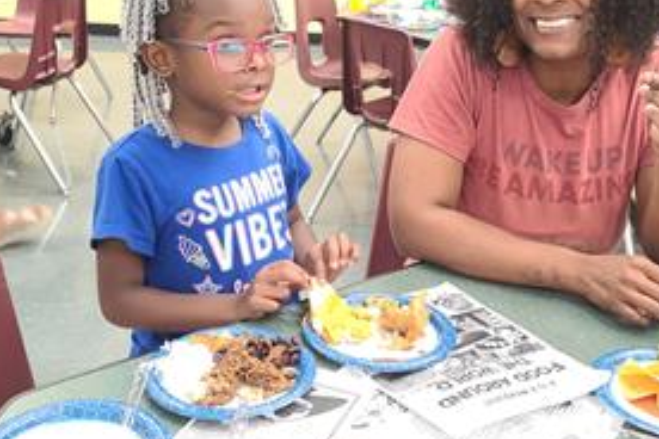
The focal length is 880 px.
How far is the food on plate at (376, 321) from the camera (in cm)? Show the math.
Edge pixels: (308, 310), (428, 327)
Actual size: about 16.4 cm
Size in pixels = sqrt((428 - 308)^2 + (327 - 310)^2) = 121 px
Depth = focal length * actual size / size in pixels = 880 * 16.4 / 121 = 119.3 cm
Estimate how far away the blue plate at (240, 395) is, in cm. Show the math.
Edge pixels: (144, 386), (316, 361)
Actual size: about 20.1 cm
Size in pixels = sqrt((316 - 144)^2 + (386 - 361)^2) = 174 px
Depth = focal length * actual size / size in pixels = 880 * 20.1 / 174 = 101.7 cm
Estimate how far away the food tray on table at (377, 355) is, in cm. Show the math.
Edge pixels: (302, 338), (457, 332)
Actual size: about 20.6 cm
Size in pixels = sqrt((457 - 302)^2 + (338 - 332)^2) = 155 px
Depth = focal length * actual size / size in pixels = 880 * 20.6 / 155 = 117.0 cm
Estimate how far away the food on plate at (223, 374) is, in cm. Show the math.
Edge pixels: (160, 367), (298, 367)
Actual size: about 17.0 cm
Size in pixels = 298 - 160 = 138 px
Depth = focal length * actual size / size in pixels = 880 * 17.0 / 138 = 108.4 cm
